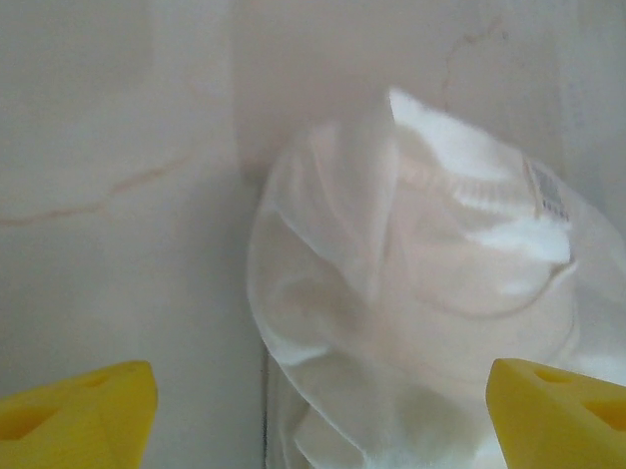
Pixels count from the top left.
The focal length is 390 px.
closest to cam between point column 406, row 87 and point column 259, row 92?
point column 259, row 92
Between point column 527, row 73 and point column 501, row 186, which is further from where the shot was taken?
point column 527, row 73
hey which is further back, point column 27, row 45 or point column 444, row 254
point column 444, row 254
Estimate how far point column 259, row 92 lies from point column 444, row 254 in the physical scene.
roughly 92 mm
